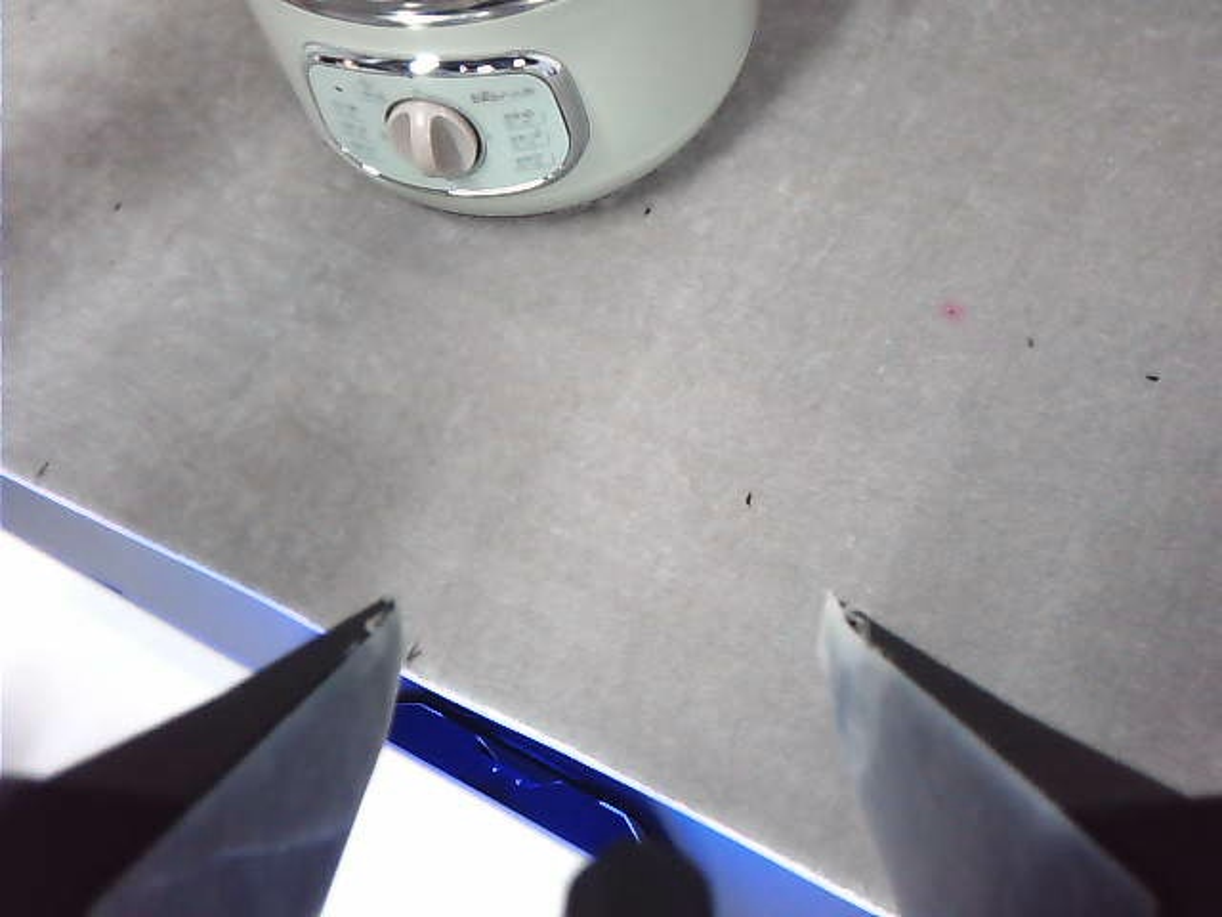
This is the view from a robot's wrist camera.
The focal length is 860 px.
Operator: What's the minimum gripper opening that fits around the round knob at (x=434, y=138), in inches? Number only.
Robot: 1.5
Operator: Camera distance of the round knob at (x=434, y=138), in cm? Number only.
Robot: 35.8
